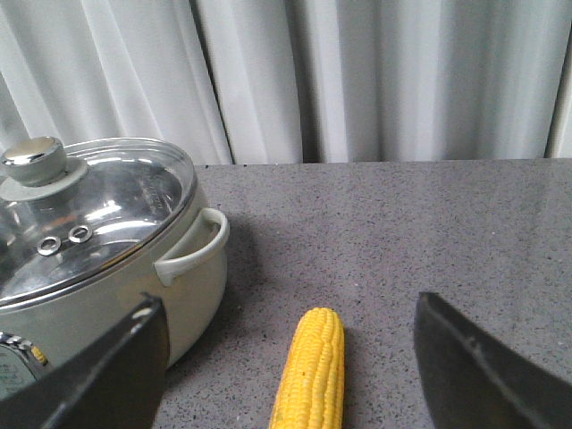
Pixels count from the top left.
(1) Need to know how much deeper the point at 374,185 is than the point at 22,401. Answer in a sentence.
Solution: The additional distance from the camera to the point at 374,185, beyond the point at 22,401, is 20.5 inches.
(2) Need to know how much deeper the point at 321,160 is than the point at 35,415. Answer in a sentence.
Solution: The additional distance from the camera to the point at 321,160, beyond the point at 35,415, is 24.4 inches.
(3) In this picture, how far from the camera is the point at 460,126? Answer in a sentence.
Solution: The distance between the lens and the point at 460,126 is 24.4 inches.
